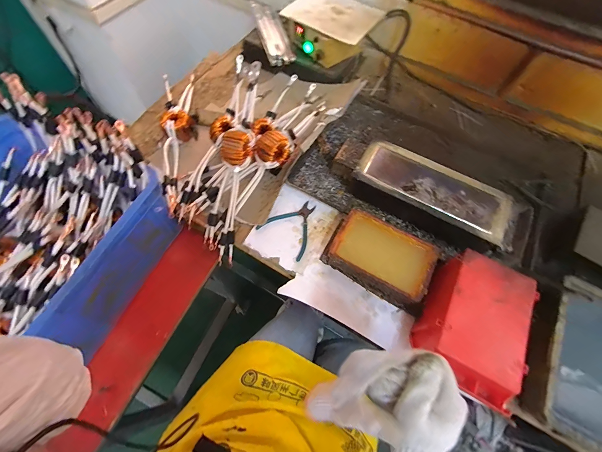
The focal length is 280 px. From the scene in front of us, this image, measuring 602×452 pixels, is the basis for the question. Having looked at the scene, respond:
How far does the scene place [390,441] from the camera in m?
0.275

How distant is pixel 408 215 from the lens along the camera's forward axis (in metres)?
0.688

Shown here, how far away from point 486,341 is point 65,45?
72.85 inches

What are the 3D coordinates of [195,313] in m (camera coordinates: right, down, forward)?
(-0.429, 0.356, 1.136)

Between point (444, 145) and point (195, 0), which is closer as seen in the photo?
point (444, 145)

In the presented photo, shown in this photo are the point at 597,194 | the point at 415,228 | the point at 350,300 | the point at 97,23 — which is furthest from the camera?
the point at 97,23

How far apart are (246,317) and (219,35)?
132.7 centimetres

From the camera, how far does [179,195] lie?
691mm

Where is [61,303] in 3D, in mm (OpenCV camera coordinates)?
(-404, 131, 471)

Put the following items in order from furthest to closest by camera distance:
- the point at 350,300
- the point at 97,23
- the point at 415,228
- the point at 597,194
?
the point at 97,23 → the point at 597,194 → the point at 415,228 → the point at 350,300

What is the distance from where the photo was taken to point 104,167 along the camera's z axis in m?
0.587

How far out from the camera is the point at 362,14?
2.677ft

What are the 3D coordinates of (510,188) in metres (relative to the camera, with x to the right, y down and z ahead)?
(0.552, -0.100, 0.739)

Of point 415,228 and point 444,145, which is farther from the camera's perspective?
point 444,145

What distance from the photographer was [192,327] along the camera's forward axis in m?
1.128

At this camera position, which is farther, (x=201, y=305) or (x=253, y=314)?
(x=253, y=314)

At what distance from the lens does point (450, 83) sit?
0.911 meters

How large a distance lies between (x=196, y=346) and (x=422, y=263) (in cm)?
93.4

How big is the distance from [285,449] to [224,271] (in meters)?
0.809

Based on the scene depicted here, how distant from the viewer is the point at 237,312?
128.8 cm

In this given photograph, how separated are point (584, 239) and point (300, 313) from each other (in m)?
0.653

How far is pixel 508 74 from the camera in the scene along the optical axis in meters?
0.820

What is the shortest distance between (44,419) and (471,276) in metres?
0.592
